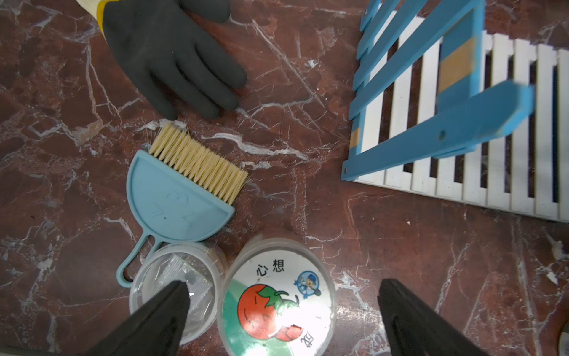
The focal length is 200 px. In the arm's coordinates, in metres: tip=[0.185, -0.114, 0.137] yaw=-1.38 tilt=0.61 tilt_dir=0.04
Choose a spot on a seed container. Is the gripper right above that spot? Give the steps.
Seed container: at (277, 295)
Spot straight below the gripper: (276, 263)
Offset right in the image ≈ 0.000 m
Offset up in the image ≈ -0.020 m
Image right, in the arm's axes = (cos(yaw), sin(yaw)) = (cos(-1.38), sin(-1.38)) = (0.190, -0.982)
Image up, in the arm's axes = (-sin(yaw), cos(yaw)) = (0.982, 0.190)
Move = offset right × image right + offset up × image up = 0.000 × (0.190, -0.982) + (-0.020) × (0.982, 0.190) = (-0.020, -0.004) m
New position = tip + move = (0.185, -0.114) + (-0.020, -0.004) = (0.165, -0.118) m
Distance to move = √((-0.020)² + (-0.004)²) = 0.02040 m
Lined up (within 0.02 m)? 0.02040 ≥ 0.02, so no
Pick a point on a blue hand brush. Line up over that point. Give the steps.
Blue hand brush: at (184, 184)
Spot straight below the gripper: (276, 263)
Offset right in the image ≈ -0.095 m
Offset up in the image ≈ 0.059 m
Image right, in the arm's axes = (cos(yaw), sin(yaw)) = (cos(-1.38), sin(-1.38)) = (0.190, -0.982)
Image up, in the arm's axes = (-sin(yaw), cos(yaw)) = (0.982, 0.190)
Move = offset right × image right + offset up × image up = -0.095 × (0.190, -0.982) + 0.059 × (0.982, 0.190) = (0.040, 0.104) m
New position = tip + move = (0.185, -0.114) + (0.040, 0.104) = (0.225, -0.010) m
Distance to move = √(0.040² + 0.104²) = 0.111 m
Lined up to begin with (within 0.02 m)? 0.111 ≥ 0.02, so no
